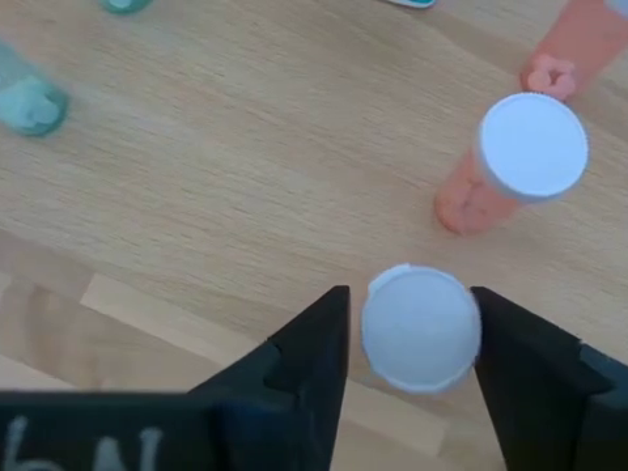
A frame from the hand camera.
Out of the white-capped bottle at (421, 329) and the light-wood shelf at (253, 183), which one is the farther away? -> The light-wood shelf sits farther back.
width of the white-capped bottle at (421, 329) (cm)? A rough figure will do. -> Approximately 3 cm.
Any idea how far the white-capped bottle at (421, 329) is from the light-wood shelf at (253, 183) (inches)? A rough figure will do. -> Approximately 4 in.
